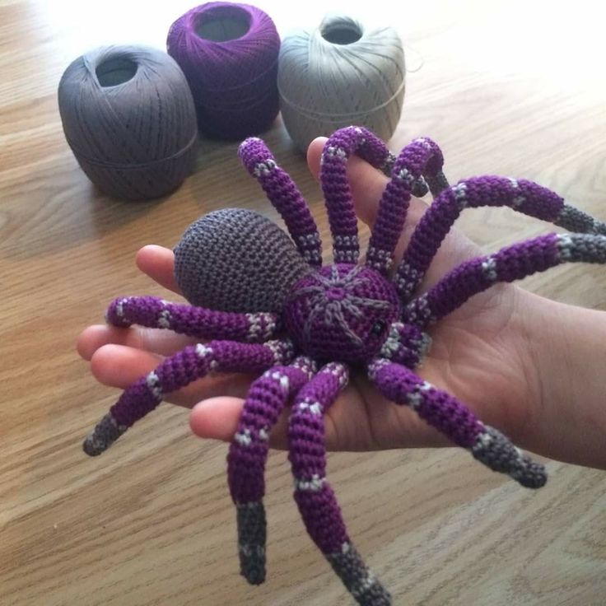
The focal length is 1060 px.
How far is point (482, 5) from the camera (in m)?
0.635
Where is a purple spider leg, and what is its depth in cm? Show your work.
Position in the image: (257, 455)
Endpoints: (240, 572), (275, 366)
Span in pixels = √((275 - 240)² + (572 - 366)²) = 209 px
Physical span ≈ 6.7 cm
Distance from the camera = focal length · physical span / span in pixels = 1060 · 6.7 / 209 = 34.0 cm
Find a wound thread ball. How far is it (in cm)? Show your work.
Position in the image: (129, 120)
Endpoints: (98, 49), (162, 194)
Span in pixels = √((162 - 98)² + (194 - 49)²) = 158 px
Physical span ≈ 7.5 cm
Distance from the camera = focal length · physical span / span in pixels = 1060 · 7.5 / 158 = 50.3 cm
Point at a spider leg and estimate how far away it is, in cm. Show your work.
Position in the image: (319, 487)
Endpoints: (305, 385), (359, 603)
Span in pixels = √((359 - 305)² + (603 - 385)²) = 225 px
Physical span ≈ 7.1 cm
Distance from the camera = focal length · physical span / span in pixels = 1060 · 7.1 / 225 = 33.4 cm
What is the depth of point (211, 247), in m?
0.373
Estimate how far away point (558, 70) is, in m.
0.582
